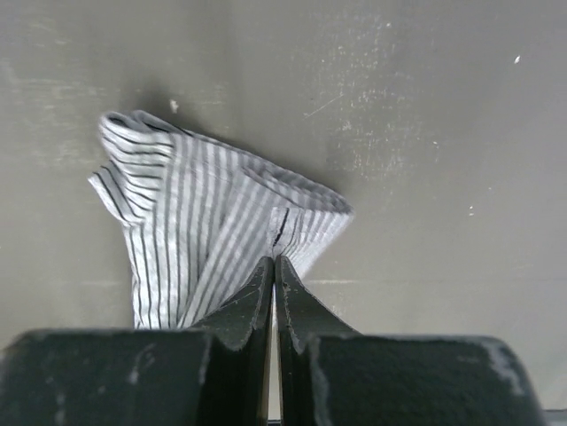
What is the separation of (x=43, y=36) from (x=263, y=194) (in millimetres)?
122

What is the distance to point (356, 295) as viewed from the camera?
250 mm

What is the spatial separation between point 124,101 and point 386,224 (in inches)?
6.38

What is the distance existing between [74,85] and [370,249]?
0.189m

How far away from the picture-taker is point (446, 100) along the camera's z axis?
0.177m

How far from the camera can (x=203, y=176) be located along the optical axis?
0.184 m

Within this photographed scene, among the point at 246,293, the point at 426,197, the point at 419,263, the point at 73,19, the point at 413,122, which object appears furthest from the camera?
the point at 419,263

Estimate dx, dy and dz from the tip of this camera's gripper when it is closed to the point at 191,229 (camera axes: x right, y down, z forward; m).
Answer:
(-0.048, -0.013, 0.048)

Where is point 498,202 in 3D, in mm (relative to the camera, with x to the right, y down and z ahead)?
(132, -8, 212)

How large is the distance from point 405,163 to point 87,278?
0.214 meters

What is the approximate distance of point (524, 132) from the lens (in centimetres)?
18.8

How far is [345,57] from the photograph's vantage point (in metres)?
0.163

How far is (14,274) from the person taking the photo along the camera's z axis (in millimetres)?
224

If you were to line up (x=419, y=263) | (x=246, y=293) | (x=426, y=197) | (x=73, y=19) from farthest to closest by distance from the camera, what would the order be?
(x=419, y=263)
(x=426, y=197)
(x=73, y=19)
(x=246, y=293)

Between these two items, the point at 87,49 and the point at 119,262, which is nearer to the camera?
the point at 87,49

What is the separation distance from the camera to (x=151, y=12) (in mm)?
150

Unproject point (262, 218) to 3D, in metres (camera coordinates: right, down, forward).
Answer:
(-0.011, 0.001, 0.185)

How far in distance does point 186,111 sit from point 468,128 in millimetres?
148

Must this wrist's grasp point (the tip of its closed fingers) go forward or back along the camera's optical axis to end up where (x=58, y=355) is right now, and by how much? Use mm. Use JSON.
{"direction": "back", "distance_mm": 117}

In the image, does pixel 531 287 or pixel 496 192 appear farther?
pixel 531 287

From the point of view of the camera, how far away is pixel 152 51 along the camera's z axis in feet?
0.518

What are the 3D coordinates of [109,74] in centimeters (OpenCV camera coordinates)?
(-8.2, -6.7, 16.2)

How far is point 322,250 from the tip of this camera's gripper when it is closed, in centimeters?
6.7

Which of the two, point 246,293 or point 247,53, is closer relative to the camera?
point 246,293

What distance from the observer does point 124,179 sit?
0.182 m

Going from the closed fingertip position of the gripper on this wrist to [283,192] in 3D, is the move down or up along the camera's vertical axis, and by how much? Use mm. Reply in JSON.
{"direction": "up", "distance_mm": 33}

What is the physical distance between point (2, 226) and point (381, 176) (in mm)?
225
